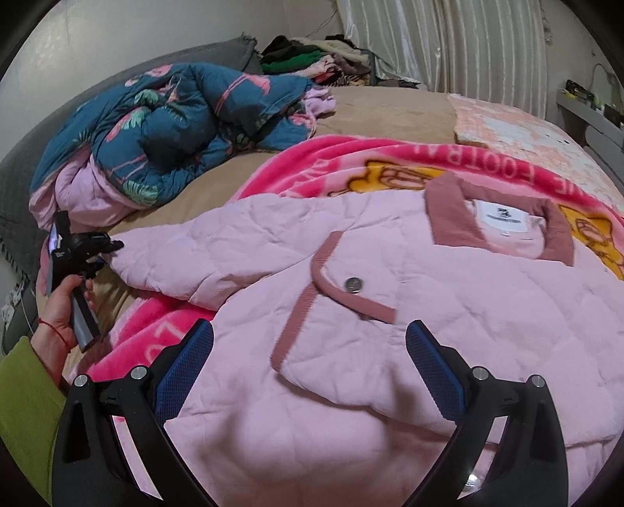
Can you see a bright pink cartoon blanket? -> yes
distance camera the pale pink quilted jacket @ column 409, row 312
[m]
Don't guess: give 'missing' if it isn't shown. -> ~0.160 meters
